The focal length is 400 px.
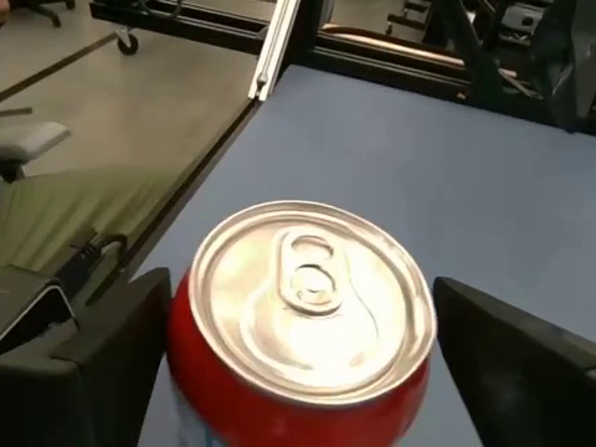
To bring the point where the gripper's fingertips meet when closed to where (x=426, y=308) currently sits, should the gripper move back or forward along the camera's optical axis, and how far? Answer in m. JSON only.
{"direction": "back", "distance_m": 0.022}

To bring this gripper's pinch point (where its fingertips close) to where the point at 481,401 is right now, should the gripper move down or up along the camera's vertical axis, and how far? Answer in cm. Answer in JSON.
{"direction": "down", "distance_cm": 1.9}

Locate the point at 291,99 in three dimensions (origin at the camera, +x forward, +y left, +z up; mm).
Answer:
(420, 8, 129)

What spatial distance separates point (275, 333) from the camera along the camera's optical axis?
78mm

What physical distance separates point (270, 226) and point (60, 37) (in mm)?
3000

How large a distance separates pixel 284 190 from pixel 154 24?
34.4cm

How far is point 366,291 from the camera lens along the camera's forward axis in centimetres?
8.9

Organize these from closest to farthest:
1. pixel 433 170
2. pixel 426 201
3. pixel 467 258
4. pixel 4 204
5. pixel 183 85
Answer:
pixel 467 258
pixel 426 201
pixel 433 170
pixel 4 204
pixel 183 85

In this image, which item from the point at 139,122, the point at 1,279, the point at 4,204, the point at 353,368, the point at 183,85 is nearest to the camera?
the point at 353,368

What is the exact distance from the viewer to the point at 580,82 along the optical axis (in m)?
0.220

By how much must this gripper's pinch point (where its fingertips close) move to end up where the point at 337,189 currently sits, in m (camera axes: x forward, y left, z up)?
(0.208, -0.027, 0.046)

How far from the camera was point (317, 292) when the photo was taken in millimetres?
85

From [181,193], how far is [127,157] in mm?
1474

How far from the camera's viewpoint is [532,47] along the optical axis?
251mm

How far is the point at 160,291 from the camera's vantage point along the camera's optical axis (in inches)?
3.66

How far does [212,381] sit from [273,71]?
0.389 metres

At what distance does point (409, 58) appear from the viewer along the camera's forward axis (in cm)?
50.0

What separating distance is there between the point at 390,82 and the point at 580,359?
17.86 inches

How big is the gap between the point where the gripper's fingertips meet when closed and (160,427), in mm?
102

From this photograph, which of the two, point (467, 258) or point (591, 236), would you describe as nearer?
point (467, 258)

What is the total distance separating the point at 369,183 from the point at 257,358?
271 millimetres

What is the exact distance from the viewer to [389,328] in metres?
0.083

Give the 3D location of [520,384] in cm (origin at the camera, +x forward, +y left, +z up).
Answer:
(7.7, -4.1, -3.0)

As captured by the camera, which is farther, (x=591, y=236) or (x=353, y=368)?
(x=591, y=236)

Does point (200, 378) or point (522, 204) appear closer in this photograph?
point (200, 378)

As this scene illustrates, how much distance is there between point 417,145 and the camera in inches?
15.31

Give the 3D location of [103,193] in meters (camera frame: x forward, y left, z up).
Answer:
(0.485, 0.242, 0.038)
